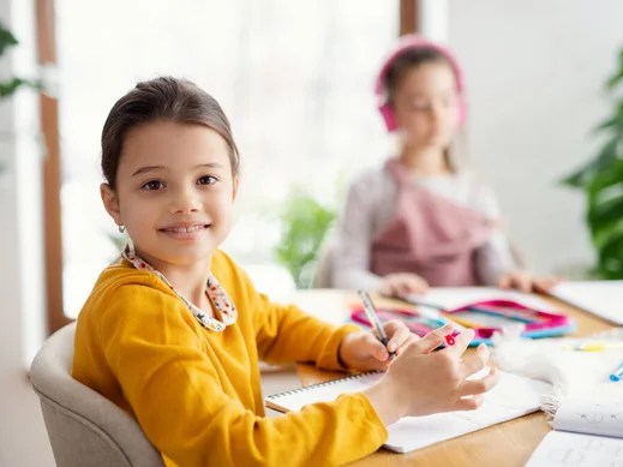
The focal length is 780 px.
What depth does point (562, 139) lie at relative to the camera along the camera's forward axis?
2902mm

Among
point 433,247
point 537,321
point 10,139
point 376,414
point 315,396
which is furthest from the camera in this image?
point 10,139

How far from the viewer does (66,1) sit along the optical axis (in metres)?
3.03

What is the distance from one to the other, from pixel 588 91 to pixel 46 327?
230cm

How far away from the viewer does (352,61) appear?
316 centimetres

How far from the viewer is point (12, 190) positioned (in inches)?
111

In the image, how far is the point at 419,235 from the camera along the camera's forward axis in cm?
205

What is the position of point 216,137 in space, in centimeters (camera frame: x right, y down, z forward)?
(-11, -11, 92)

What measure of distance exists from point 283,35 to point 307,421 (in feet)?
8.30

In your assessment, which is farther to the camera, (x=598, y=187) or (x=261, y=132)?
(x=261, y=132)

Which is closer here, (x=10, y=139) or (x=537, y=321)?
(x=537, y=321)

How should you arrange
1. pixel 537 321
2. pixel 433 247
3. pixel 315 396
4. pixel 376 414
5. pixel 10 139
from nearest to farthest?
pixel 376 414, pixel 315 396, pixel 537 321, pixel 433 247, pixel 10 139

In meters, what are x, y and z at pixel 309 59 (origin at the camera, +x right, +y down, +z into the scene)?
(-0.01, -0.70, 3.14)

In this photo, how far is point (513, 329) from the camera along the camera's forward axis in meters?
1.20

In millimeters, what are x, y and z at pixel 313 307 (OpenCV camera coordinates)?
(5, 143, 1495)

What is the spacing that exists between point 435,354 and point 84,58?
2580 millimetres

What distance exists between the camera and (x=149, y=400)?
2.53 ft

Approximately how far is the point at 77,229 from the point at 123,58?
712 mm

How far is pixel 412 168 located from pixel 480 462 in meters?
1.44

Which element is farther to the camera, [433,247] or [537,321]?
[433,247]

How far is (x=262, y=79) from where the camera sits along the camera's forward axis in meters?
3.12

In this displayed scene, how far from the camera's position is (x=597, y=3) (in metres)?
2.85

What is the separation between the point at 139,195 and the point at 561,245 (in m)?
2.37
